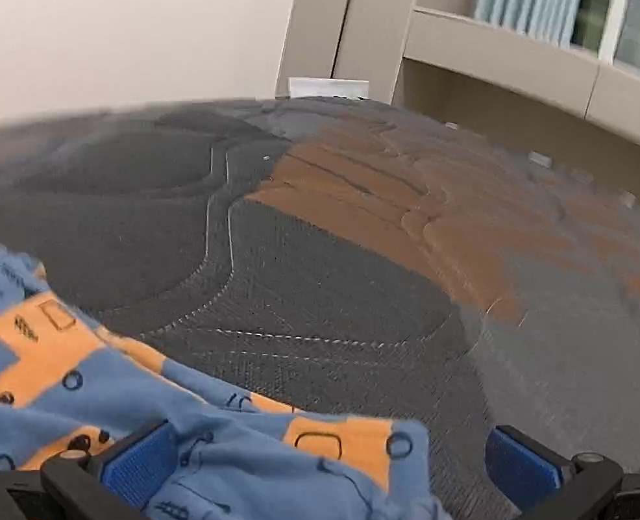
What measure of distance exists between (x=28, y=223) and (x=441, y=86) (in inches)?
72.62

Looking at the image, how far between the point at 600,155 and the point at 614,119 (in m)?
0.278

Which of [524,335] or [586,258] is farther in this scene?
[586,258]

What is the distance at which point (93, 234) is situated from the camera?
309 mm

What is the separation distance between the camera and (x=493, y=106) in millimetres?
1801

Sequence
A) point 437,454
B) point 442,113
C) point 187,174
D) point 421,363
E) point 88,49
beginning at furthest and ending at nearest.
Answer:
point 442,113 → point 88,49 → point 187,174 → point 421,363 → point 437,454

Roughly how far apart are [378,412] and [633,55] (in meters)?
2.493

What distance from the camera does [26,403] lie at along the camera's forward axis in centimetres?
13.3

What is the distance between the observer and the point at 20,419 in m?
0.121

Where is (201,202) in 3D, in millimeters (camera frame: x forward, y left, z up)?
(399, 100, 50)

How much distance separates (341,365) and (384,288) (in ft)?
0.320

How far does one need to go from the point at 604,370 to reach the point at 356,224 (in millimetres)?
237

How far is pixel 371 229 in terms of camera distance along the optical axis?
41.8 centimetres

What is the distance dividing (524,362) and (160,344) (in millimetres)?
208

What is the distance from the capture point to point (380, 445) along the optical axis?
0.155 meters

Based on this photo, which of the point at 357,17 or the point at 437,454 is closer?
the point at 437,454

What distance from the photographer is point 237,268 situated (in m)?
0.304

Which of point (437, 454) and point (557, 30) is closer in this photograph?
point (437, 454)

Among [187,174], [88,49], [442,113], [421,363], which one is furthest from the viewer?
[442,113]

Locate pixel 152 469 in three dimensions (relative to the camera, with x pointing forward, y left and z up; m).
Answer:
(0.110, 0.043, -0.053)

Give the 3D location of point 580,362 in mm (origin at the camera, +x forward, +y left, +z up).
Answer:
(284, -174, -65)

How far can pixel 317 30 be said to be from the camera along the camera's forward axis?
1789mm

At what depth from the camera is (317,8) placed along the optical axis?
176.1cm
